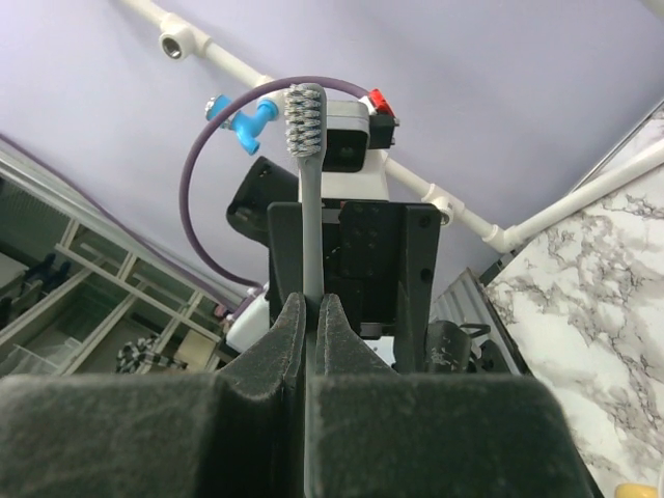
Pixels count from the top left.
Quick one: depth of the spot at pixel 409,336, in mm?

225 millimetres.

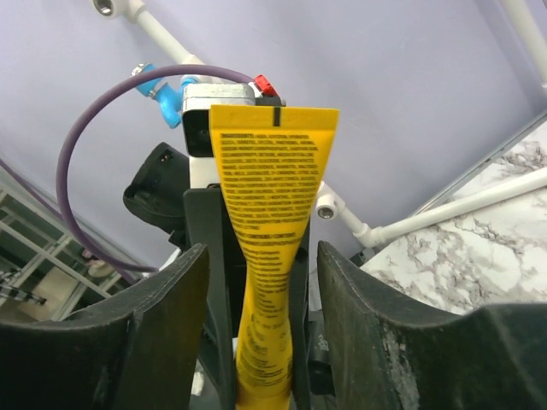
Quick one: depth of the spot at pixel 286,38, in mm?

535 millimetres.

